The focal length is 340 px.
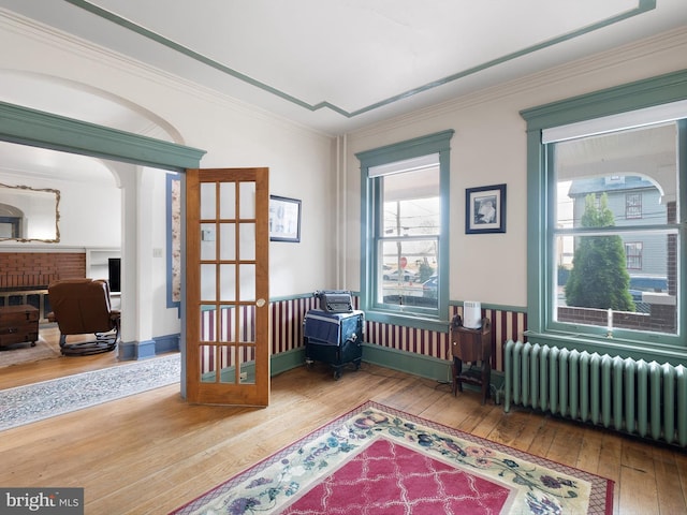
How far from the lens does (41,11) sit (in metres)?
2.15

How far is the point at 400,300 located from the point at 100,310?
4.05 meters

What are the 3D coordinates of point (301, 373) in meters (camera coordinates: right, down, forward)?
(-0.48, 1.31, 3.87)

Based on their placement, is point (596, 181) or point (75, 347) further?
point (75, 347)

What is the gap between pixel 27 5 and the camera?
2.10m

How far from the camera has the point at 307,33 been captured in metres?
2.42

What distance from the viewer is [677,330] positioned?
251cm

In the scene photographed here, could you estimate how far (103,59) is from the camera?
8.43 ft

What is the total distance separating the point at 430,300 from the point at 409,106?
210cm

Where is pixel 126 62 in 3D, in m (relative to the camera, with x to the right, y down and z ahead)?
(-1.70, -1.52, 2.68)

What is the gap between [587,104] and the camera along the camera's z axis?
276 cm

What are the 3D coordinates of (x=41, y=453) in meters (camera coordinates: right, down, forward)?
(-2.04, 1.32, 2.31)

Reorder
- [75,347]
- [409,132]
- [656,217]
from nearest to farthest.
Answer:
[656,217] → [409,132] → [75,347]

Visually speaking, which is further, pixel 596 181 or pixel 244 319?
pixel 244 319

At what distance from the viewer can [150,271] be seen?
4523 millimetres

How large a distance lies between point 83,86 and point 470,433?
12.6 ft

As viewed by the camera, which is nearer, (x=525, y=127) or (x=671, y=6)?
(x=671, y=6)

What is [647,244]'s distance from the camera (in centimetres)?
264

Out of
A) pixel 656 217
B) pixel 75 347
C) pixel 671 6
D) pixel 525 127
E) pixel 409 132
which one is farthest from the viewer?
pixel 75 347

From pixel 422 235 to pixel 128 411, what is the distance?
328 centimetres

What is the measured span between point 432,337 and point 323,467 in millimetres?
1906

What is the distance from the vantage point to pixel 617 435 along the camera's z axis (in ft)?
8.28

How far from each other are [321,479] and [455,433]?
1089 mm
